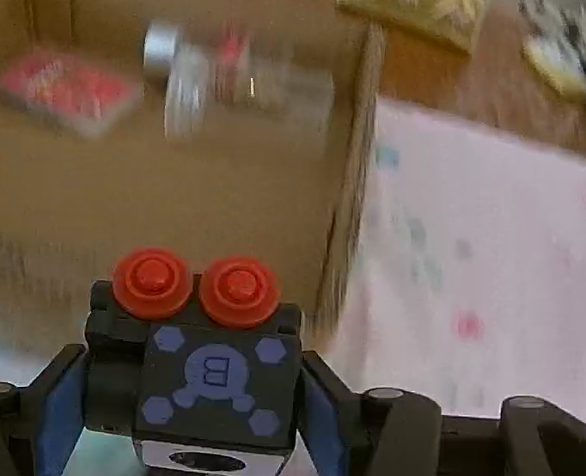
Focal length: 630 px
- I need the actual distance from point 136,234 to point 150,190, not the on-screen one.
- approximately 33 mm
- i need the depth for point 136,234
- approximately 315 mm
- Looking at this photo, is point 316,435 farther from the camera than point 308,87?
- no
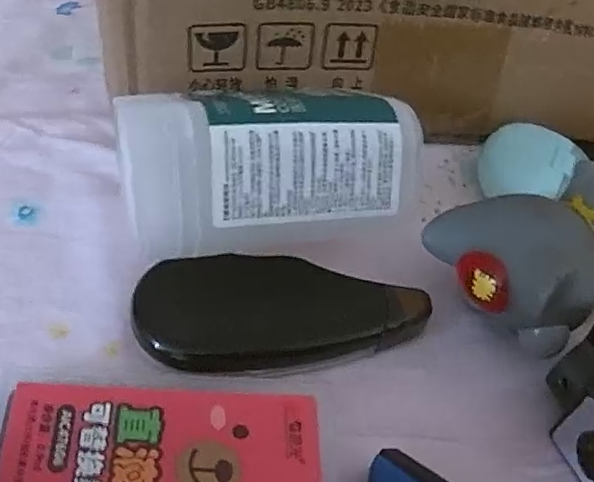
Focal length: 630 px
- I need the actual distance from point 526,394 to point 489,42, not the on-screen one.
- approximately 132 mm
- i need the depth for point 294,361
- approximately 168 mm
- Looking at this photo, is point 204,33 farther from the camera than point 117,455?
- yes
